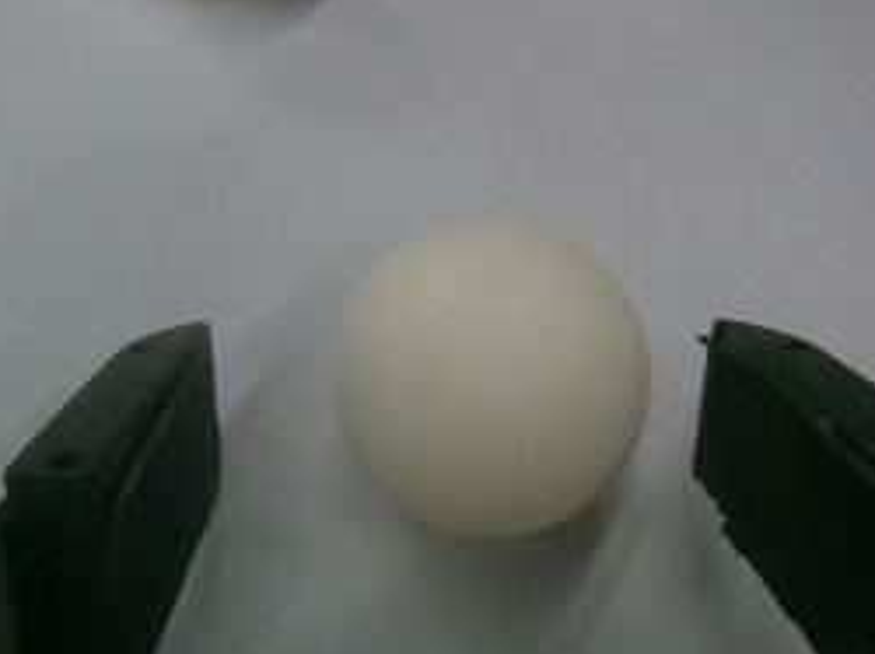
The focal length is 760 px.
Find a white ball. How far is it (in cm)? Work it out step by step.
Location: (491, 361)
Endpoints: (380, 263), (603, 485)
Size in the image = sqrt((603 - 380)**2 + (485 - 263)**2) = 315 px
Actual size ~ 3.7 cm
Depth = focal length * actual size / size in the image = 760 * 3.7 / 315 = 8.9 cm
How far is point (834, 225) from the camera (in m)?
0.147
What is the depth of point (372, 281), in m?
0.092
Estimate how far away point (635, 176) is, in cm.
14.9
